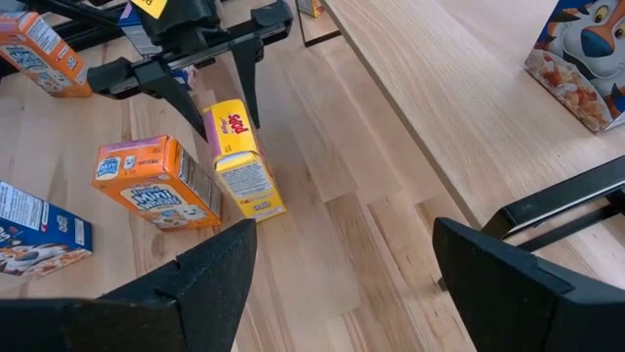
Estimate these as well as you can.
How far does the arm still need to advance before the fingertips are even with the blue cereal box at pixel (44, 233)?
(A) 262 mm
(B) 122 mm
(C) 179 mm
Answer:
C
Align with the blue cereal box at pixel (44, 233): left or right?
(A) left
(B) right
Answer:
A
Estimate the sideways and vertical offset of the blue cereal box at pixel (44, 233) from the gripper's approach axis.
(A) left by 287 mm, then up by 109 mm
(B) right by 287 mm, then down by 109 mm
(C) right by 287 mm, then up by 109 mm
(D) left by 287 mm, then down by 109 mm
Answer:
D
